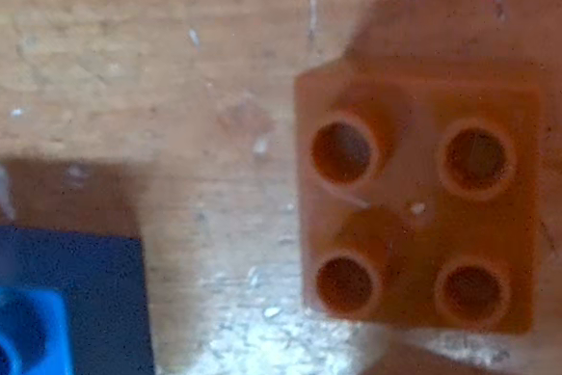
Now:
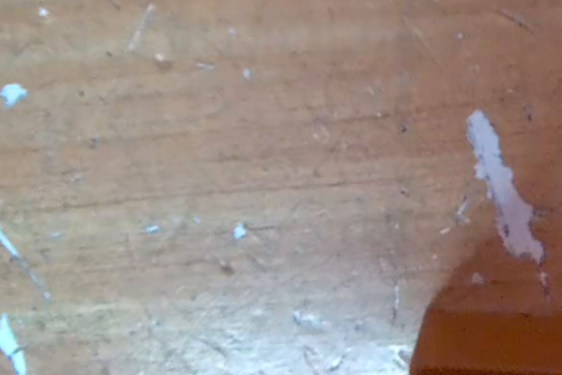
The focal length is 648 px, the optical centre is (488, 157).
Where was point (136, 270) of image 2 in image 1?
out of view
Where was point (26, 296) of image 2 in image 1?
out of view
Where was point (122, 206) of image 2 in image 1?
out of view
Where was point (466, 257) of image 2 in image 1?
out of view
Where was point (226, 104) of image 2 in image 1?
out of view
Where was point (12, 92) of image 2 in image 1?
out of view
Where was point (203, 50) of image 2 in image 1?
out of view
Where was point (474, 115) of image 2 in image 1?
out of view
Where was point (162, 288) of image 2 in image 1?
out of view
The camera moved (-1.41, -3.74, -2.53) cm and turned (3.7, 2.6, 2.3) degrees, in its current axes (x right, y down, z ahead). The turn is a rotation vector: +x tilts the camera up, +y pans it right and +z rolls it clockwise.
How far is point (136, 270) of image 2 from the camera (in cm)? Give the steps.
Match in image 1: out of view, so can't triangulate
Estimated depth ≈ 12.4 cm
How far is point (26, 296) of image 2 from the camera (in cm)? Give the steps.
Match in image 1: out of view, so can't triangulate
Estimated depth ≈ 12.6 cm
